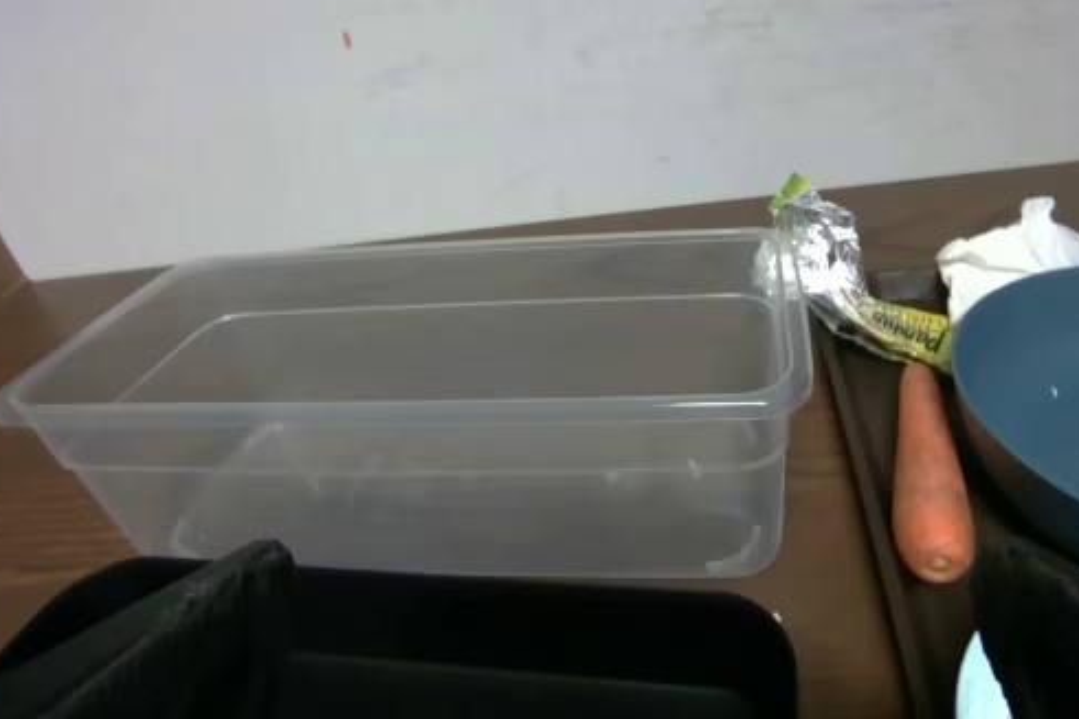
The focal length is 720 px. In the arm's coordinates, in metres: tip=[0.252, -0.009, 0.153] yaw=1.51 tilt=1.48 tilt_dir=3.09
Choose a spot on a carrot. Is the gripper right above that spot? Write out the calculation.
Carrot: at (935, 539)
Spot straight below the gripper: below the picture
Gap right in the picture ≈ 0.095 m
Gap up in the picture ≈ 0.115 m
Picture right, in the arm's axes = (cos(yaw), sin(yaw)) = (cos(1.51), sin(1.51)) = (0.061, 0.998)
Picture up, in the arm's axes = (-sin(yaw), cos(yaw)) = (-0.998, 0.061)
Move = gap right · picture right + gap up · picture up = 0.095 · (0.061, 0.998) + 0.115 · (-0.998, 0.061) = (-0.109, 0.102) m
Target = tip + move = (0.252, -0.009) + (-0.109, 0.102) = (0.143, 0.093) m
Distance to move = √((-0.109)² + 0.102²) = 0.149 m
Lined up (within 0.02 m)? 0.149 ≥ 0.02, so no
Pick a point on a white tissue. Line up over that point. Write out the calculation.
White tissue: at (1033, 247)
Spot straight below the gripper: below the picture
Gap right in the picture ≈ 0.224 m
Gap up in the picture ≈ 0.324 m
Picture right, in the arm's axes = (cos(yaw), sin(yaw)) = (cos(1.51), sin(1.51)) = (0.061, 0.998)
Picture up, in the arm's axes = (-sin(yaw), cos(yaw)) = (-0.998, 0.061)
Move = gap right · picture right + gap up · picture up = 0.224 · (0.061, 0.998) + 0.324 · (-0.998, 0.061) = (-0.310, 0.243) m
Target = tip + move = (0.252, -0.009) + (-0.310, 0.243) = (-0.058, 0.234) m
Distance to move = √((-0.310)² + 0.243²) = 0.394 m
Lined up before the move (within 0.02 m)? 0.394 ≥ 0.02, so no
